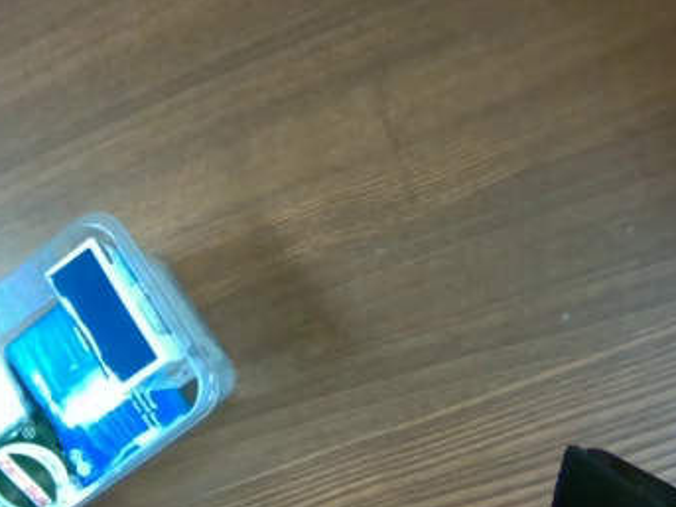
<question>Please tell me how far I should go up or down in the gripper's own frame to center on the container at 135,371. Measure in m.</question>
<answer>0.128 down</answer>
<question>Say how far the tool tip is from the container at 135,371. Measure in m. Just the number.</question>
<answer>0.246</answer>
